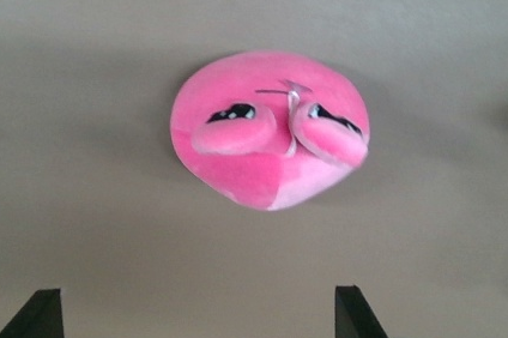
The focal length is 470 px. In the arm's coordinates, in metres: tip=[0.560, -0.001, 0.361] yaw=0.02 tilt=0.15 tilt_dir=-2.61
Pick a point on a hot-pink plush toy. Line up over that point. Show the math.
Hot-pink plush toy: at (270, 125)
Where the gripper would land: (258, 119)
Error right in the picture: about 0.020 m
Error up in the picture: about 0.029 m
Picture right, in the arm's axes = (cos(yaw), sin(yaw)) = (cos(0.02), sin(0.02)) = (1.000, 0.020)
Picture up, in the arm's axes = (-sin(yaw), cos(yaw)) = (-0.020, 1.000)
Move = error right * picture right + error up * picture up = 0.020 * (1.000, 0.020) + 0.029 * (-0.020, 1.000) = (0.019, 0.029) m
Target = tip + move = (0.560, -0.001) + (0.019, 0.029) = (0.579, 0.028) m
Length of the move = sqrt(0.019^2 + 0.029^2) = 0.035 m
Lined up before moving (within 0.02 m)? 0.035 >= 0.02, so no
